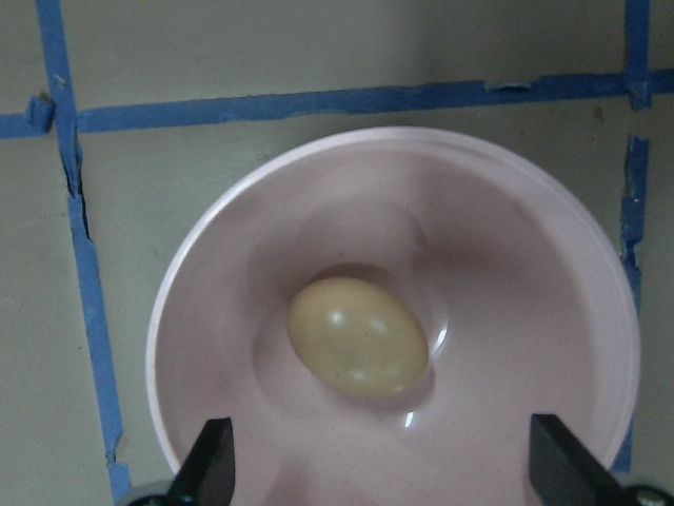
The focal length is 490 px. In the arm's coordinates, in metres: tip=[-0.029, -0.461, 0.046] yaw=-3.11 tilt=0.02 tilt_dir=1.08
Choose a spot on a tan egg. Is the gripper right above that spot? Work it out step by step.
Tan egg: pixel (358, 335)
Where the gripper would land: (373, 398)
Gap right in the picture ≈ -0.005 m
Gap up in the picture ≈ 0.025 m
Picture right, in the arm's axes = (cos(yaw), sin(yaw)) = (cos(-3.11), sin(-3.11)) = (-1.000, -0.032)
Picture up, in the arm's axes = (-sin(yaw), cos(yaw)) = (0.032, -1.000)
Move = gap right * picture right + gap up * picture up = -0.005 * (-1.000, -0.032) + 0.025 * (0.032, -1.000) = (0.006, -0.025) m
Target = tip + move = (-0.029, -0.461) + (0.006, -0.025) = (-0.023, -0.486) m
Distance to move = sqrt(0.006^2 + (-0.025)^2) = 0.026 m
Lined up (within 0.02 m)? 0.026 >= 0.02, so no
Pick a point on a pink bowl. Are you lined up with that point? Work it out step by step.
Pink bowl: pixel (527, 265)
Where the gripper would land: (373, 398)
Gap right in the picture ≈ 0.057 m
Gap up in the picture ≈ 0.050 m
Picture right, in the arm's axes = (cos(yaw), sin(yaw)) = (cos(-3.11), sin(-3.11)) = (-1.000, -0.032)
Picture up, in the arm's axes = (-sin(yaw), cos(yaw)) = (0.032, -1.000)
Move = gap right * picture right + gap up * picture up = 0.057 * (-1.000, -0.032) + 0.050 * (0.032, -1.000) = (-0.055, -0.052) m
Target = tip + move = (-0.029, -0.461) + (-0.055, -0.052) = (-0.084, -0.513) m
Distance to move = sqrt((-0.055)^2 + (-0.052)^2) = 0.076 m
Lined up (within 0.02 m)? 0.076 >= 0.02, so no
